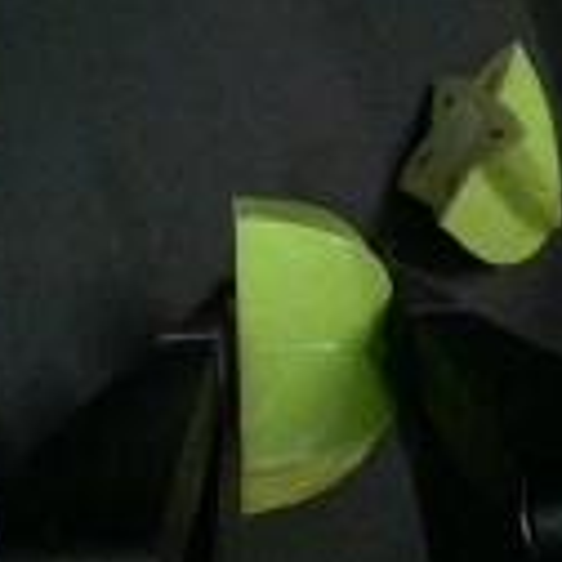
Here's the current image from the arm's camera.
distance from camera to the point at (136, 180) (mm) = 239
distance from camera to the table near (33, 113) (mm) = 233
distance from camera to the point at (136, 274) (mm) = 239
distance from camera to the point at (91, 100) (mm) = 236
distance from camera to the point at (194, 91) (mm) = 242
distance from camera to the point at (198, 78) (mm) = 242
